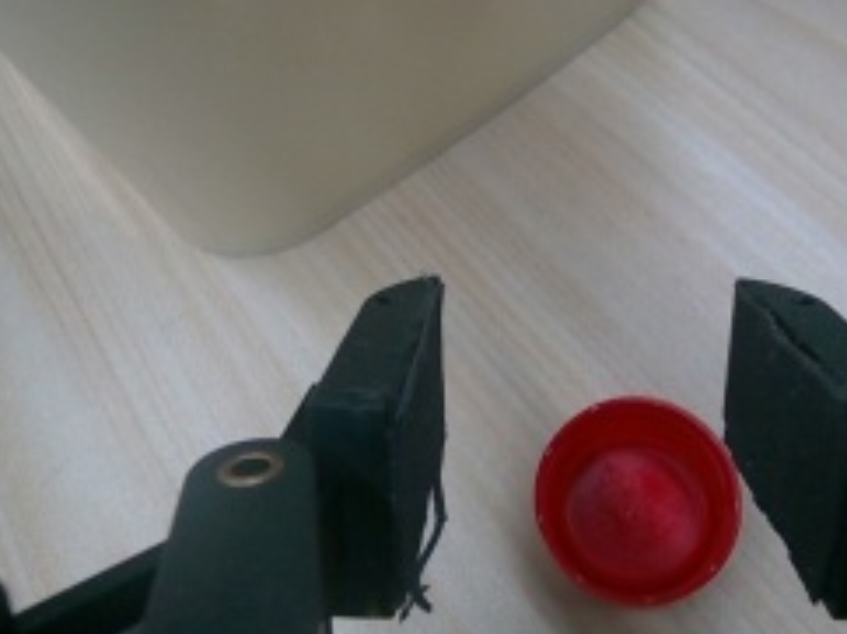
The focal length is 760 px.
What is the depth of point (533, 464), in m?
0.137
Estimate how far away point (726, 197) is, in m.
0.161
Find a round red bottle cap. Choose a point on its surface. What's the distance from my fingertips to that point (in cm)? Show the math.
Where the fingertips would meet: pixel (580, 331), depth ≈ 11.2 cm
Round red bottle cap: pixel (638, 474), depth ≈ 13.0 cm
Ahead = object depth - fingertip depth = 13.0 - 11.2 = 1.8 cm
Right of the fingertips ≈ 1.1 cm
Down from the fingertips ≈ 2.6 cm
Straight-line distance = √(ahead² + right² + down²) = √(1.8² + 1.1² + 2.6²) = 3.3 cm
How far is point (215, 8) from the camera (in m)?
0.109
